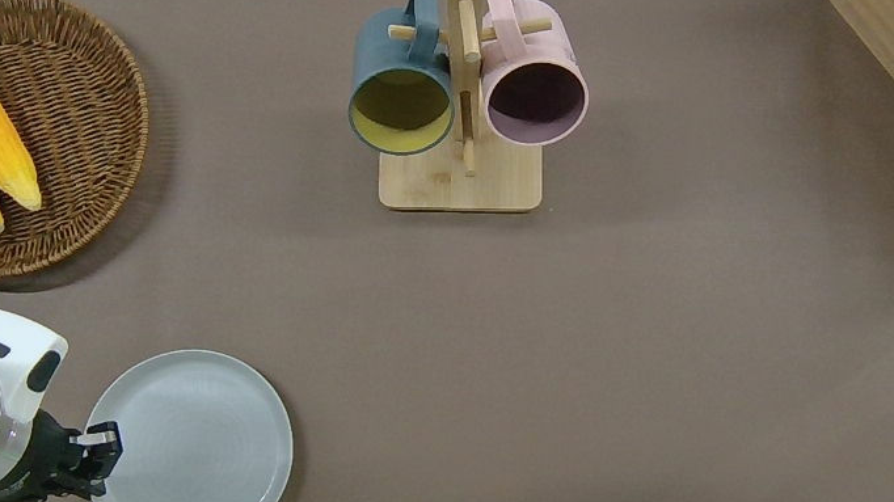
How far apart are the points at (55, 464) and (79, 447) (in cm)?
2.9
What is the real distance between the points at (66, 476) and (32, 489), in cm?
4.5
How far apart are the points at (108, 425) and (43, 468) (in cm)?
7.1
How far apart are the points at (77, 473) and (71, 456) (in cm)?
4.0
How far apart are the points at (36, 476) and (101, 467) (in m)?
0.082
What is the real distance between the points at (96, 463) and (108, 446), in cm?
4.8
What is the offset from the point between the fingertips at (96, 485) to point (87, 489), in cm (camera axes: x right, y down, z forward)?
0.5, -0.3, -3.0
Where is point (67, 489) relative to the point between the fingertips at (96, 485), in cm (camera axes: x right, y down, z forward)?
-0.3, -0.7, -4.9
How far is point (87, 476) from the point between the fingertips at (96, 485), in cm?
5.5
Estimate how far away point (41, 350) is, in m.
0.643
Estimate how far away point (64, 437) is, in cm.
70.1
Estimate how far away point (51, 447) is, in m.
0.679
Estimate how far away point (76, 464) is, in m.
0.732
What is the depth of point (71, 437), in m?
0.711
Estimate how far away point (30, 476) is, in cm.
66.6
